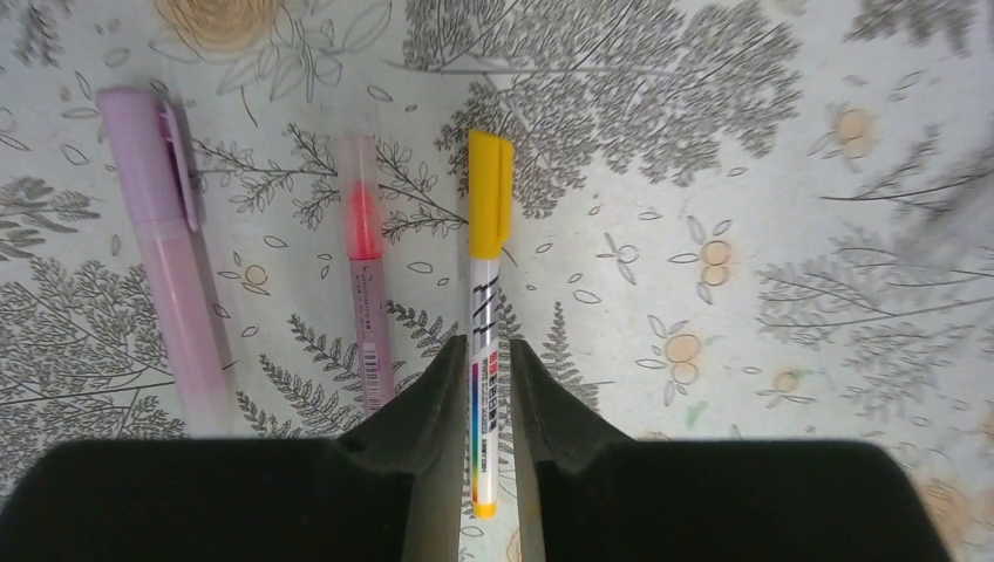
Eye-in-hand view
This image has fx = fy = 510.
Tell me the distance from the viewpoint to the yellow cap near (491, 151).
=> 16.0 cm
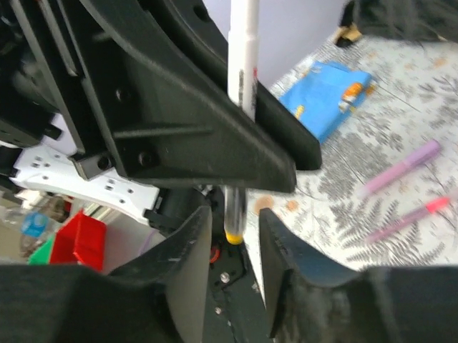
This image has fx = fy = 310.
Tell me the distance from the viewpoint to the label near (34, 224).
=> 82.4 cm
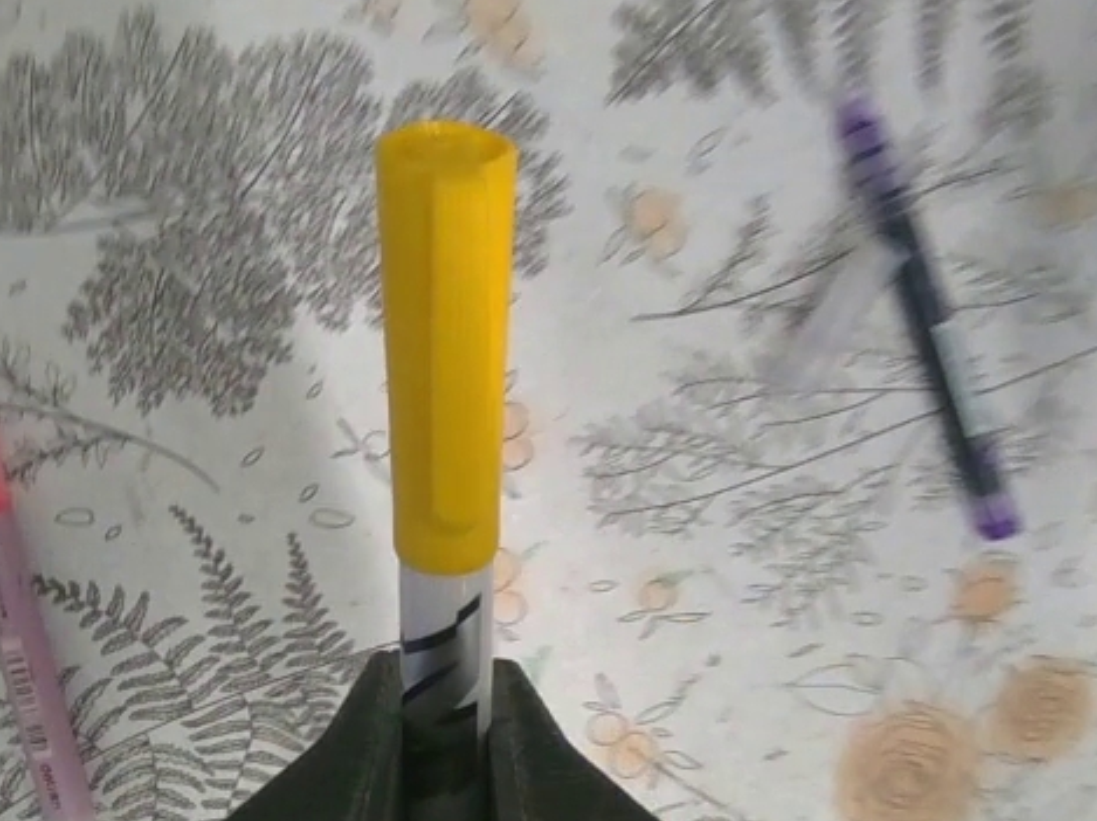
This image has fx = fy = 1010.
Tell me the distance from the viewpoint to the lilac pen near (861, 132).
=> 24.4 cm
